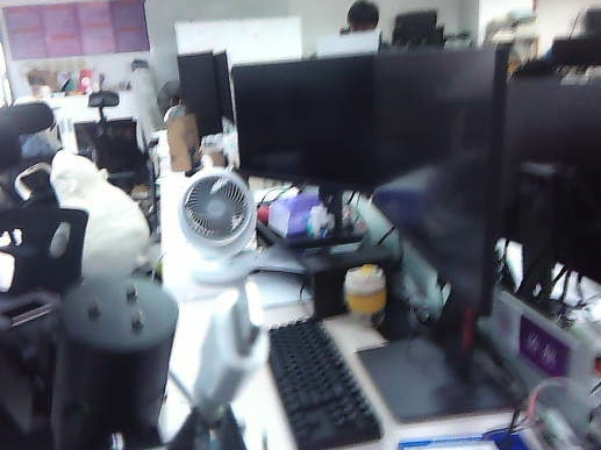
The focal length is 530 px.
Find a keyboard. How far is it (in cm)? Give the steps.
Pixel: (324, 388)
Edge pixels: (280, 400), (353, 375)
Apparent size = √((353 - 280)² + (400 - 375)²) = 77 px
Actual size ≈ 14.0 cm
Distance from the camera = focal length · actual size / apparent size = 530 · 14.0 / 77 = 96.4 cm
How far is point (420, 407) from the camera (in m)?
0.89
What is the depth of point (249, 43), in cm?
499.3
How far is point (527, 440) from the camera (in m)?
0.78
